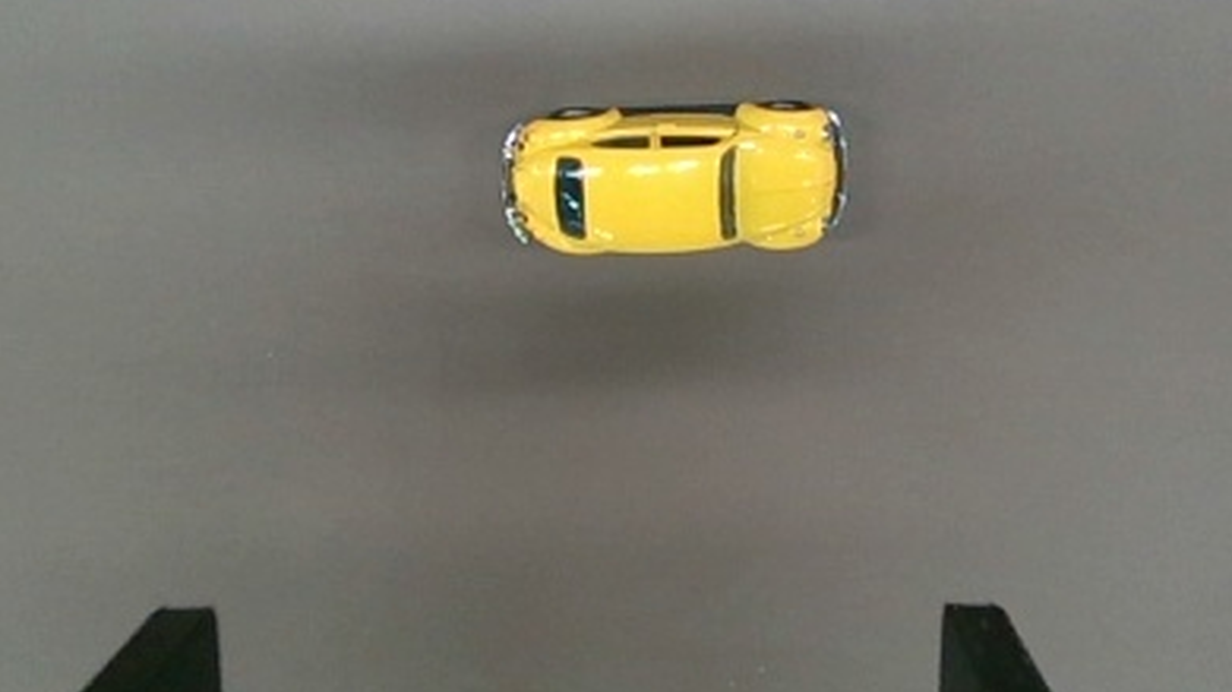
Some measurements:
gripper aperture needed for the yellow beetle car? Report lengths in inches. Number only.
1.8
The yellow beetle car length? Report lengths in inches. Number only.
4.3
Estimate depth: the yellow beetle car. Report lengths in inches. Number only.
15.0
